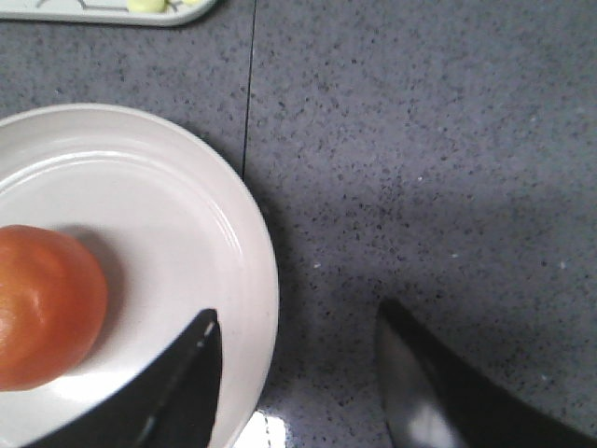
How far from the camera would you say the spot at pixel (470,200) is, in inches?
9.6 inches

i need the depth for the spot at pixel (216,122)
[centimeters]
26.0 centimeters

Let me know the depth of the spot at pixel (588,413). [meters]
0.216 meters

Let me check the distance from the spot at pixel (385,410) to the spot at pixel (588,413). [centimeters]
16.7 centimeters

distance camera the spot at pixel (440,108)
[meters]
0.258 meters

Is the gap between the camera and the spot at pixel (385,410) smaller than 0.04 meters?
no

